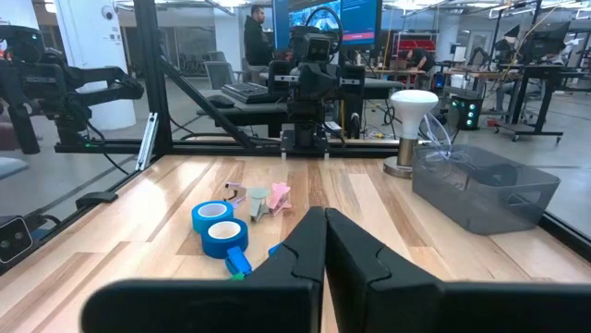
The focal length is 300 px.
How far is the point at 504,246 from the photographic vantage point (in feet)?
1.374

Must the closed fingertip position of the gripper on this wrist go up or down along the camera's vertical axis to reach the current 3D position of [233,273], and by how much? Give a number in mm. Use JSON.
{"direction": "down", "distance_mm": 107}

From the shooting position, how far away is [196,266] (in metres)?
0.370

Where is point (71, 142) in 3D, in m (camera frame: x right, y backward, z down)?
(-0.550, -0.733, -0.059)

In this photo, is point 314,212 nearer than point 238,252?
Yes

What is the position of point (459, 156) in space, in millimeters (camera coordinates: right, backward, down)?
(333, -610, -21)

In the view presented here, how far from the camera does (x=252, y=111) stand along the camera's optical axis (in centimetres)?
104.2

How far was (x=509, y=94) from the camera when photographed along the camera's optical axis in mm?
4351

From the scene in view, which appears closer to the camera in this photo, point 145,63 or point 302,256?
point 302,256

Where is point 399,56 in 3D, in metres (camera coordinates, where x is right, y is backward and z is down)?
(1.415, -4.098, -1.502)

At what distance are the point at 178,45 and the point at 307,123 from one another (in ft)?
11.803

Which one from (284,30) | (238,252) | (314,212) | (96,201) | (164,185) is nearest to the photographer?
(314,212)

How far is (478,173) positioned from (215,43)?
12.264ft

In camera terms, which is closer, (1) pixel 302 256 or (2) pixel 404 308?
(2) pixel 404 308

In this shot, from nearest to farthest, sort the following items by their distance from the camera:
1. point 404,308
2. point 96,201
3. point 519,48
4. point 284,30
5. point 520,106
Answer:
point 404,308
point 96,201
point 284,30
point 519,48
point 520,106

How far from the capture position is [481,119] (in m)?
4.494

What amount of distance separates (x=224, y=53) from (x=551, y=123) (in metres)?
4.990

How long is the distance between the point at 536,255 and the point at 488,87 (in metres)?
4.895

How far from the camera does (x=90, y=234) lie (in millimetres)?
430

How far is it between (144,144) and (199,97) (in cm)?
17.3

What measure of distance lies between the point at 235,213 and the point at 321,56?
0.339m

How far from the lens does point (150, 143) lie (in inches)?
27.38

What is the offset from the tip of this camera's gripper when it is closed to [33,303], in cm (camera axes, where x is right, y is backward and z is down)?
(-28.3, -20.2, 12.4)

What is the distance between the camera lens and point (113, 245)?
1.336ft

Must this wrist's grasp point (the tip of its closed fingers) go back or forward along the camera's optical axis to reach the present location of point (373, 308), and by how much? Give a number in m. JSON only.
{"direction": "back", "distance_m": 0.051}

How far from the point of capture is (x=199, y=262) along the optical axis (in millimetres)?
380

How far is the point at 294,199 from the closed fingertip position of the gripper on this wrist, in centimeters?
44.3
